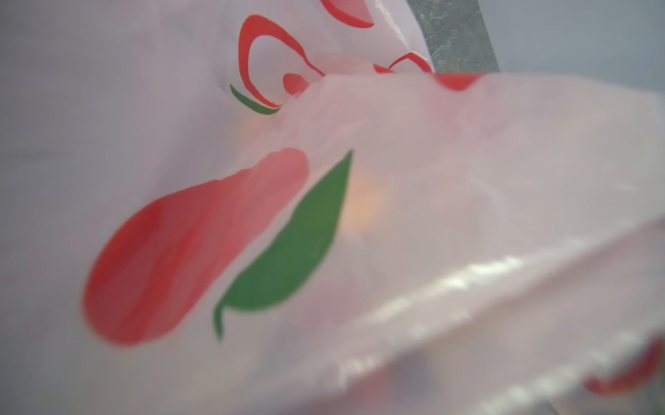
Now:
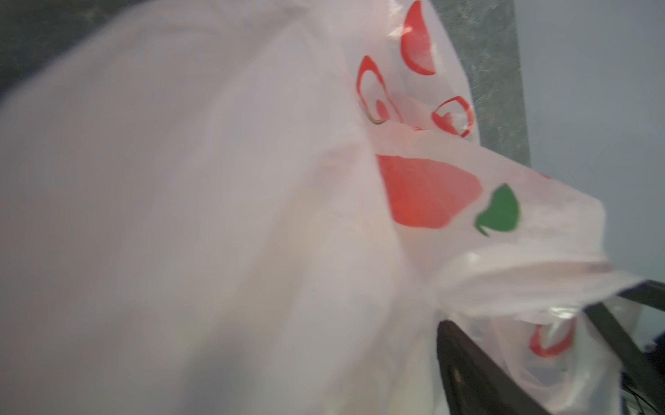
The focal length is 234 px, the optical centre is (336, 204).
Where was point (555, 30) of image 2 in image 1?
out of view
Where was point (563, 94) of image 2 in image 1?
[533, 26]
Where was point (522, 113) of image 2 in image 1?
[492, 59]
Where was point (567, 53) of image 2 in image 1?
out of view
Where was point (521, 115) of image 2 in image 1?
[490, 62]
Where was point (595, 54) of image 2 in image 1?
out of view
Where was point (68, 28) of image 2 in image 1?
out of view
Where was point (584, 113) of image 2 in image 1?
[561, 41]
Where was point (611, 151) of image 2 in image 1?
[601, 77]
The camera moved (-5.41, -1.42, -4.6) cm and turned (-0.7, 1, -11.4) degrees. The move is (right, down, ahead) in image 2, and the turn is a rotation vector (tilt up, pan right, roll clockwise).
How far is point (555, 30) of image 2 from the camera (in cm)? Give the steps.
Same point in image 1: out of view, so can't triangulate
Depth ≈ 36.4 cm
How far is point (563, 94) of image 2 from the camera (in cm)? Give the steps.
Same point in image 1: (533, 26)
Lens distortion: small, but non-square pixels can throw off triangulation
Depth ≈ 38.1 cm
